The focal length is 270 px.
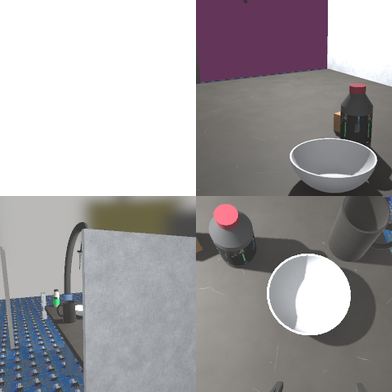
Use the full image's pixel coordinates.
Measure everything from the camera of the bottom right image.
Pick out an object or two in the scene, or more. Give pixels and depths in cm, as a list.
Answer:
- mug (364, 217): 45.5 cm
- bowl (308, 294): 46.0 cm

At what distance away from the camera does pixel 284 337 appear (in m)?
0.445

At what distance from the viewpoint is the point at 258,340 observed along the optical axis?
442mm

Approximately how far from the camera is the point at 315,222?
0.499 meters

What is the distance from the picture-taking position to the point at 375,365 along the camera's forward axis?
0.440 meters

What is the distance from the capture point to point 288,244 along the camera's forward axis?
0.485 meters

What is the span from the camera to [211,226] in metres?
0.385

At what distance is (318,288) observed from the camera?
1.521 feet
